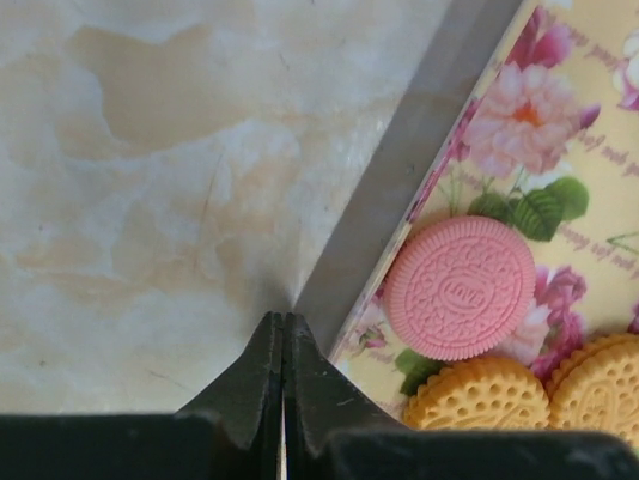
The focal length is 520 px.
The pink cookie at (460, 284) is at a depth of 5.8 in.
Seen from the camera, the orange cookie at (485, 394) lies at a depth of 6.2 in.
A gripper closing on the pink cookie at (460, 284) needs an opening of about 1.7 in.
